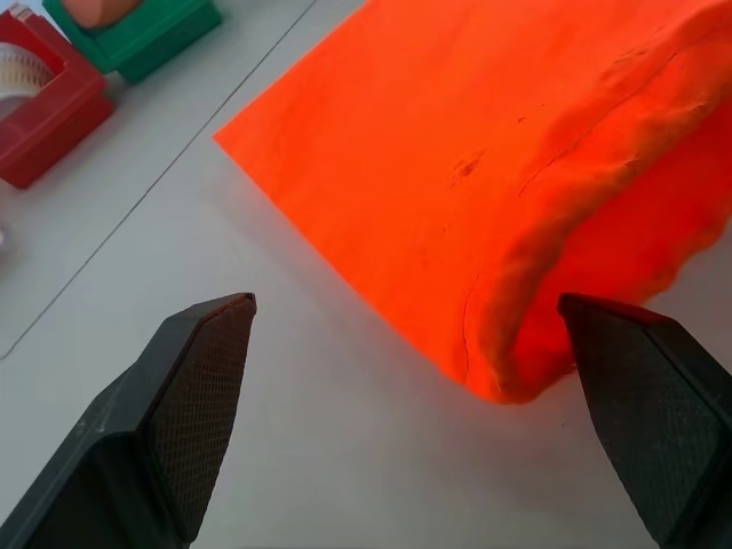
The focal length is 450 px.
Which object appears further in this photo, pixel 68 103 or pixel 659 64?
pixel 68 103

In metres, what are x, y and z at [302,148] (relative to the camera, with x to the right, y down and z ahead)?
(-0.028, -0.058, 0.198)

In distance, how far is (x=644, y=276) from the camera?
101 mm

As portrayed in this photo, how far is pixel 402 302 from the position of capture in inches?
5.39

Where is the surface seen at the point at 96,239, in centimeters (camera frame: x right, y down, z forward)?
(-16.2, -2.4, 26.7)

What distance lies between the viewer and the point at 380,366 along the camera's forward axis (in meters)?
0.14

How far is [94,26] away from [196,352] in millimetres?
377

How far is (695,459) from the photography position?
0.200 feet

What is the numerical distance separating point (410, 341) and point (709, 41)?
0.314 feet

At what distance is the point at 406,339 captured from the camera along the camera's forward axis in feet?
0.43

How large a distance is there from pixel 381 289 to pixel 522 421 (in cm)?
5.7

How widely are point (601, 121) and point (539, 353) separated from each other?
50 millimetres

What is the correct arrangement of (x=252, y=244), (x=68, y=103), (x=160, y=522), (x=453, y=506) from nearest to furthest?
(x=160, y=522) → (x=453, y=506) → (x=252, y=244) → (x=68, y=103)

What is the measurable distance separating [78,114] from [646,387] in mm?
413

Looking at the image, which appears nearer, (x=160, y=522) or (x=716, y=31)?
(x=160, y=522)

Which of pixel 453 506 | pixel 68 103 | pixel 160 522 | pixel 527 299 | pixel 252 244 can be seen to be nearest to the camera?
pixel 160 522

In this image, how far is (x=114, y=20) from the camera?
0.34 meters

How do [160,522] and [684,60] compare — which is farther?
[684,60]

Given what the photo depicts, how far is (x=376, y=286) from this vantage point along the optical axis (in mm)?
146

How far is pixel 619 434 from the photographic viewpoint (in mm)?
78

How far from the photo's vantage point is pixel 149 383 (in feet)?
0.20

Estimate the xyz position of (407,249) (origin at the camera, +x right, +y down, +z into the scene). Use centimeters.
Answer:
(1.3, -0.9, 14.4)

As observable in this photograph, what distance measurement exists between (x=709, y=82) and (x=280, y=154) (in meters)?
0.16
